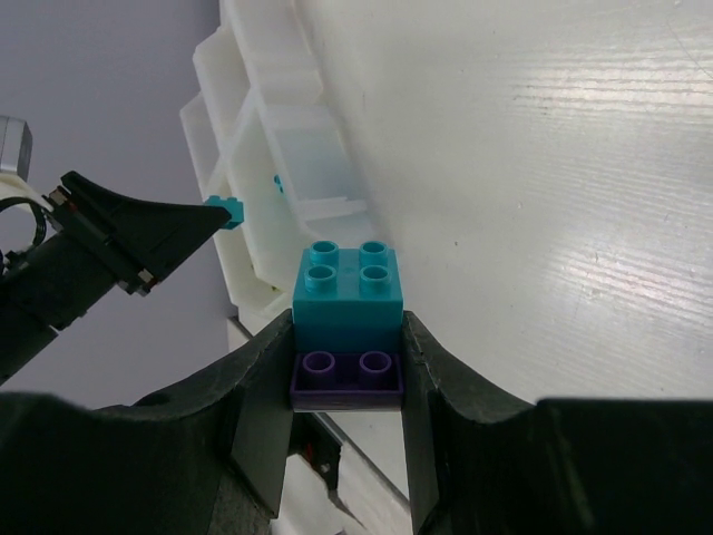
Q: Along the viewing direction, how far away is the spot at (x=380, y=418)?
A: 46.1 centimeters
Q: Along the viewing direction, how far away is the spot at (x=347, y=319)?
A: 12.5 centimeters
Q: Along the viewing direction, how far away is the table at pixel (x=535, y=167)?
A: 26.5 centimeters
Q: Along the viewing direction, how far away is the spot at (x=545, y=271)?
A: 27.2 centimeters
